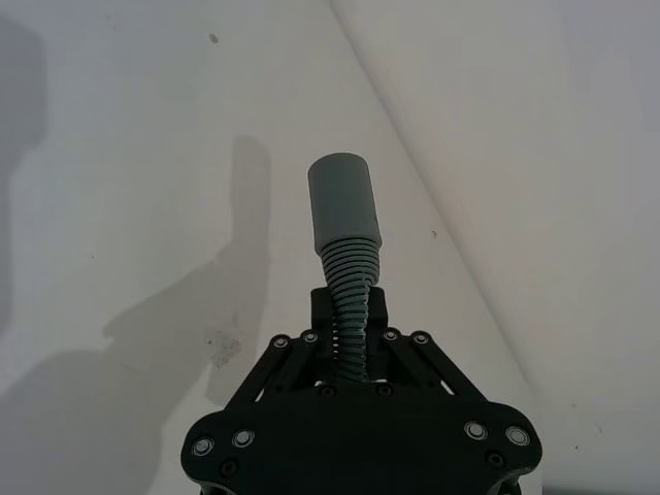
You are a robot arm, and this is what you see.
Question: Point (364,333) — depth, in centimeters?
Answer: 15.1 cm

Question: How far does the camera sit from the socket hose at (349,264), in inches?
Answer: 6.3 in

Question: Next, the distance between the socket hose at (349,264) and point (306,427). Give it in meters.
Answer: 0.072 m

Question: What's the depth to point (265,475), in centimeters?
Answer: 9.2 cm

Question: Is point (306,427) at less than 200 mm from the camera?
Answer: yes

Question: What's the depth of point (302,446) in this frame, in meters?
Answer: 0.098 m

